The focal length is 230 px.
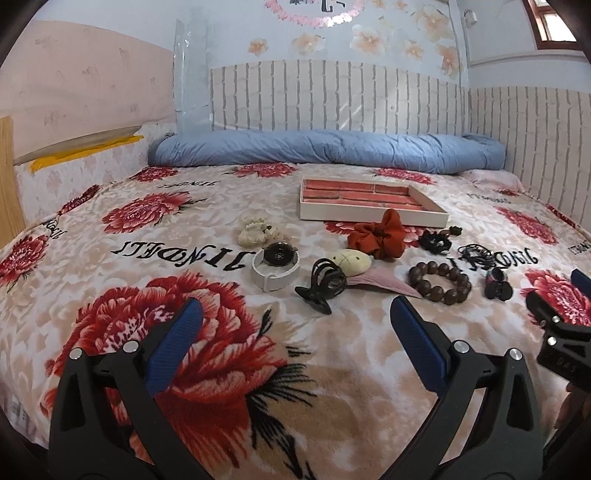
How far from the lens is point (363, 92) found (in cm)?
118.6

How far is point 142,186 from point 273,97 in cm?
94.9

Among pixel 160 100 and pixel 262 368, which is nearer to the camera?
pixel 262 368

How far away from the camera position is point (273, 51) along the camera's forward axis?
3.567ft

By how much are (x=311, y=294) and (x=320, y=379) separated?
0.093 meters

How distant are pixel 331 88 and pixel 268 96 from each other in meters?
0.394

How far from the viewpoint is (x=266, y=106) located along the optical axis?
4.154 feet

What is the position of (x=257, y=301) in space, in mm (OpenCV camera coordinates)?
(-41, 73, 241)

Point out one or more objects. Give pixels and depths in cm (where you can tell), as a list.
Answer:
- rolled blue quilt (325, 153): 97.6 cm
- pink feather (384, 282): 24.5 cm
- cream hair tie (255, 230)
- white jewelry tray (373, 216)
- red scrunchie (380, 236)
- white watch (276, 267): 31.0 cm

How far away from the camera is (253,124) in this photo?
4.336 feet

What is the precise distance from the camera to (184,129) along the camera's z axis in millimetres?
1310

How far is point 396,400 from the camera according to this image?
125 millimetres

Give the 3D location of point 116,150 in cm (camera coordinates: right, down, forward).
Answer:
(-82.0, -38.6, 75.4)

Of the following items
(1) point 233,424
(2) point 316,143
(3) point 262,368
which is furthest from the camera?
(2) point 316,143

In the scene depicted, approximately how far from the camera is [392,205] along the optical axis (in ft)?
1.740

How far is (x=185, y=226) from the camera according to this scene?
413mm

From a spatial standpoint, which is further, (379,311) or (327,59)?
(327,59)

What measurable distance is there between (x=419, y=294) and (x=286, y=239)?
8.78 inches
